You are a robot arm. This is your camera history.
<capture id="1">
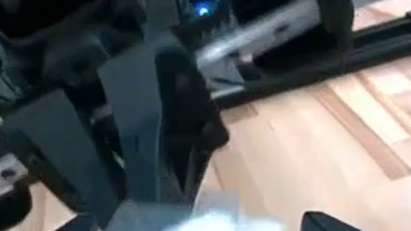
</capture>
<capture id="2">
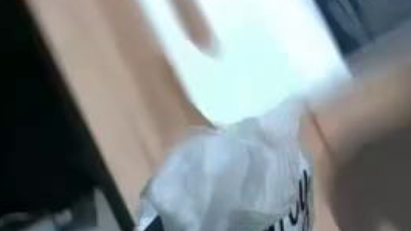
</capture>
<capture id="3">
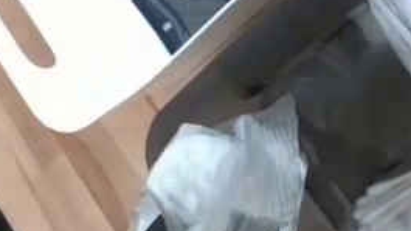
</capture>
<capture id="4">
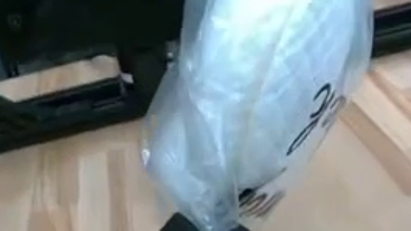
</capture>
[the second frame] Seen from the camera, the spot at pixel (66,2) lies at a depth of 0.376 m.
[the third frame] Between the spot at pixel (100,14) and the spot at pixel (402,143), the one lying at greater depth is the spot at pixel (100,14).
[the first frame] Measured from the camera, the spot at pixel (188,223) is 0.114 m away.
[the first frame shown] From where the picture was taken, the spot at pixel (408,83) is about 0.593 m away.
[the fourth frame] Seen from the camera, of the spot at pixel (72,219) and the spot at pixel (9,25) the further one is the spot at pixel (72,219).
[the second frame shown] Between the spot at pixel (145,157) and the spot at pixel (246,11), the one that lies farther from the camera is the spot at pixel (145,157).
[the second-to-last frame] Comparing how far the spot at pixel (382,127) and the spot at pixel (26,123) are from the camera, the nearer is the spot at pixel (382,127).
